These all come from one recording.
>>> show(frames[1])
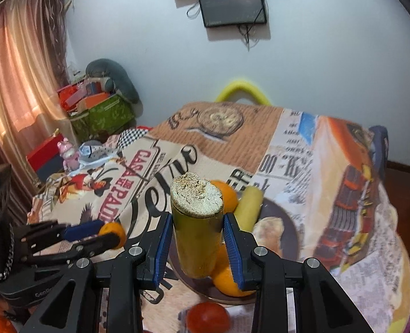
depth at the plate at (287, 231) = 23.6 centimeters
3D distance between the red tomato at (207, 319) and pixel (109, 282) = 13.7 centimeters
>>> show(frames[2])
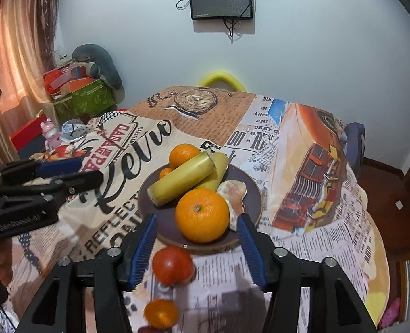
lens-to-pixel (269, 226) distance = 23.8 centimeters
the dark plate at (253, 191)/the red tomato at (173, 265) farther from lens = the dark plate
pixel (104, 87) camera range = 127.9 centimeters
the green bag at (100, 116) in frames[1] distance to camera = 120.1 centimeters
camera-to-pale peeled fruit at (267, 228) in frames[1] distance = 23.7 centimeters
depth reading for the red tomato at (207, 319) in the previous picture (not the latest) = 13.2 centimeters
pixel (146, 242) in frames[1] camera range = 8.3 centimeters
